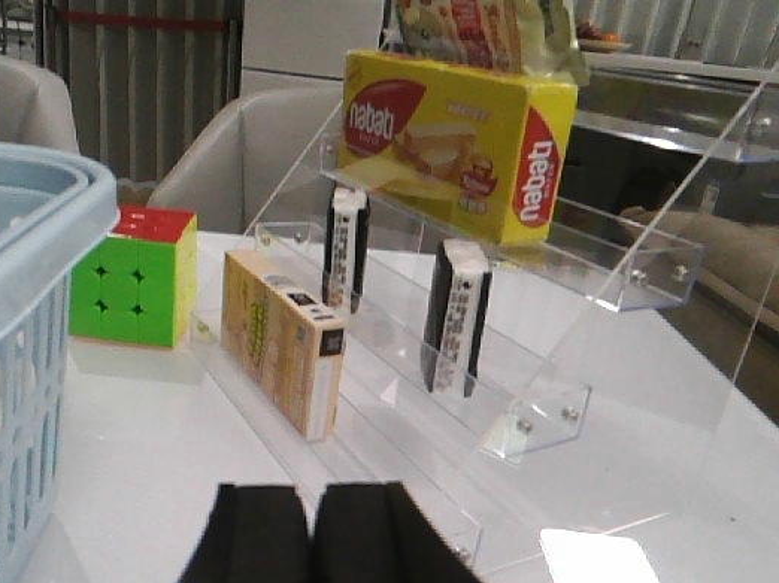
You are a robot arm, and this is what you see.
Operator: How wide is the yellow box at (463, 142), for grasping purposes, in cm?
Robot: 9.3 centimetres
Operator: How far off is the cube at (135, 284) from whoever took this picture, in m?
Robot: 0.578 metres
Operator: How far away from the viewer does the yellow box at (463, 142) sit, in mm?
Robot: 448 millimetres
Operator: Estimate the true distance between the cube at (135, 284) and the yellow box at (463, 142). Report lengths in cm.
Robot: 27.4 centimetres
